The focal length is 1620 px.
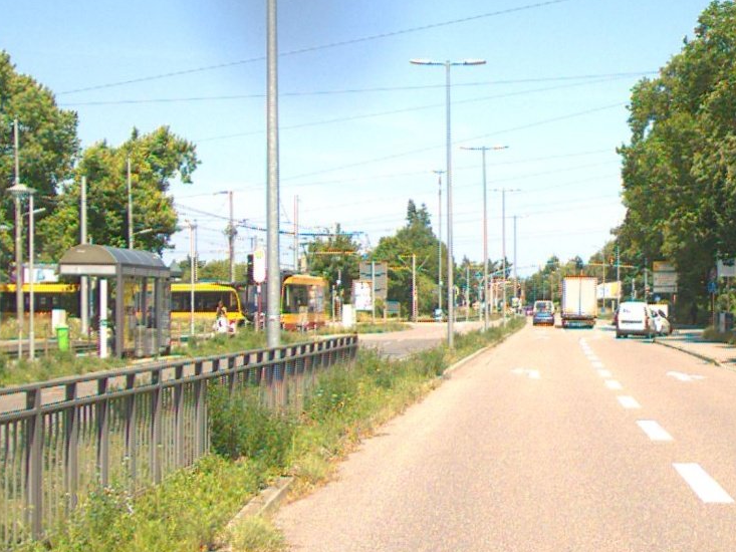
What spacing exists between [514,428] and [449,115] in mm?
30608

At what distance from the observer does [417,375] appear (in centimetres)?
2995

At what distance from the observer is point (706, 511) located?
11.9 m

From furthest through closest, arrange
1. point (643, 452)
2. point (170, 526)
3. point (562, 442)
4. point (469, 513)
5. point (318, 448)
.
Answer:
point (562, 442), point (643, 452), point (318, 448), point (469, 513), point (170, 526)

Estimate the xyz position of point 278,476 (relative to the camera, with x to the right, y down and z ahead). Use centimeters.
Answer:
(-72, 156, 1343)

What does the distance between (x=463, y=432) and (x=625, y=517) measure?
8.06m

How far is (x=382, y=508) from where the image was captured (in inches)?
482

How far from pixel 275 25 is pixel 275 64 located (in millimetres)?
468

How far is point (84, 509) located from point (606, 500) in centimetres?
459

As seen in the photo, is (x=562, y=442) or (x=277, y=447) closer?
(x=277, y=447)

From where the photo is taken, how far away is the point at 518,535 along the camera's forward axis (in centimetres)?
1078

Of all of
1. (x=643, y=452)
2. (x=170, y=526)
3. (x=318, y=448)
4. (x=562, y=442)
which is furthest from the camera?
(x=562, y=442)

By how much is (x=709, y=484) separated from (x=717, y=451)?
3.17 m

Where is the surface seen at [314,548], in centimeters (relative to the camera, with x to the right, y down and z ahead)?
(-33, 163, 1026)

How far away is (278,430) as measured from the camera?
13751mm

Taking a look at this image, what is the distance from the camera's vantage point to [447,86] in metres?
50.2

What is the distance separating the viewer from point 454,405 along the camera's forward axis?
2449 cm

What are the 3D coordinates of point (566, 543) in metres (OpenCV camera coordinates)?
(1.28, 1.66, 10.44)

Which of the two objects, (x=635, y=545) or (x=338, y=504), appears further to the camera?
(x=338, y=504)

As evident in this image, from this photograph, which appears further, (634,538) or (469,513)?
(469,513)

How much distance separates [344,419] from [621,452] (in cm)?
322

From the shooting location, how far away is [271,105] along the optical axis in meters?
20.7

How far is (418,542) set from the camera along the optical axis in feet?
34.4
